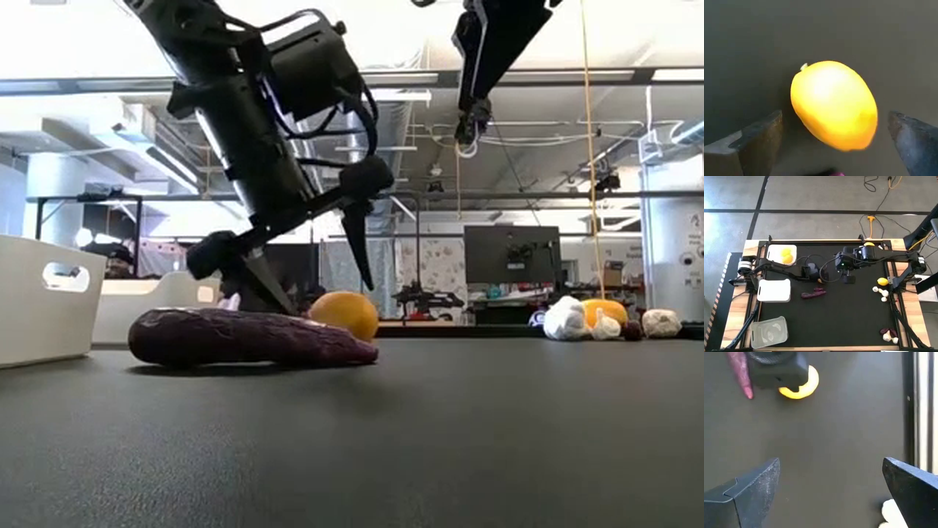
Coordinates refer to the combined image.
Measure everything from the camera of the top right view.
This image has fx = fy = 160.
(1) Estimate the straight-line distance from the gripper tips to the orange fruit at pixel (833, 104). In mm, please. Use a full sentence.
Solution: From the fingertips, the distance to the orange fruit at pixel (833, 104) comes to 14 mm.
